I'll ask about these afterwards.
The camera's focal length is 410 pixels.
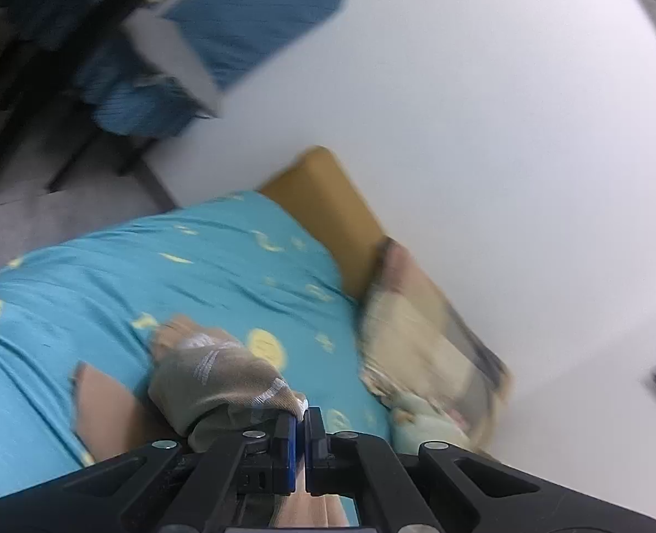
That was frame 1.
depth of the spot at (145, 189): 129.6 cm.
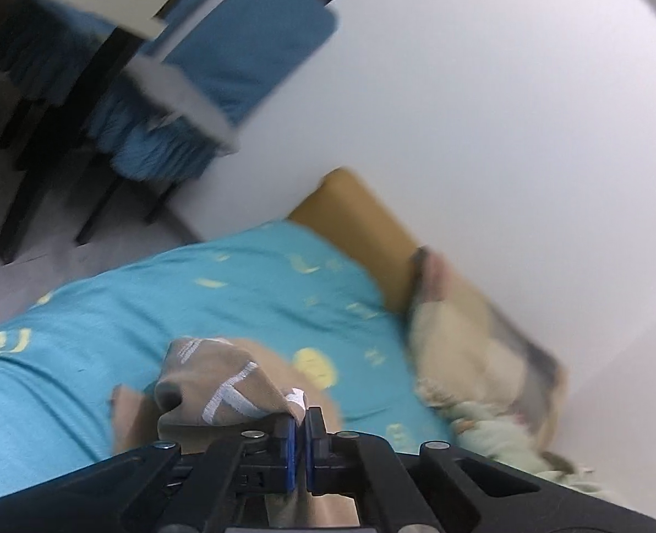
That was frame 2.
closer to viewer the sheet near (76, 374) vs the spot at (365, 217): The sheet near (76, 374).
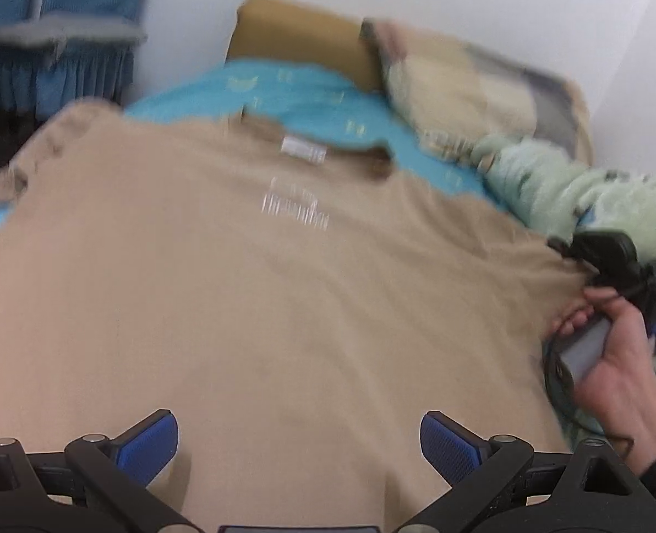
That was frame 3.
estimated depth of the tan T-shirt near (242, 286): 26.6 cm.
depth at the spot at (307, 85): 81.4 cm.
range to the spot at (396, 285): 33.5 cm.
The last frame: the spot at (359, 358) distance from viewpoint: 25.6 cm.
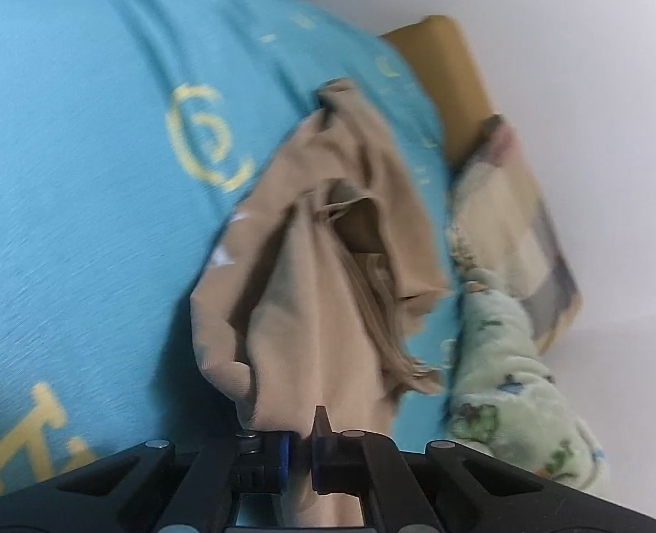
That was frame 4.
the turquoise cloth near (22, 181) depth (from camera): 12.6 cm.
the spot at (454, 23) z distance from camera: 98.1 cm.
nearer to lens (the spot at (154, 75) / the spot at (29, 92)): The spot at (29, 92).
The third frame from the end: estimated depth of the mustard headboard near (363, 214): 111.5 cm.
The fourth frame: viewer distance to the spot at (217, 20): 27.5 cm.
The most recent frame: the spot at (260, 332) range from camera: 17.0 cm.
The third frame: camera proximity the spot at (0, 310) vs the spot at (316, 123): The spot at (0, 310).
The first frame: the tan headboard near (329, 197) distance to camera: 110.6 cm.
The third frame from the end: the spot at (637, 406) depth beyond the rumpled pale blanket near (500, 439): 24.8 cm.
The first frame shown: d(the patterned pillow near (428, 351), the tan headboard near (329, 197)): 48.4 cm.
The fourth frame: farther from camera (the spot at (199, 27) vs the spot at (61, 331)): The spot at (199, 27).
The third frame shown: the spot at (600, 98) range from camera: 105.3 cm.
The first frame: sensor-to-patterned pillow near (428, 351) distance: 102.3 cm.
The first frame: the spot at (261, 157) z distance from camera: 122.7 cm.
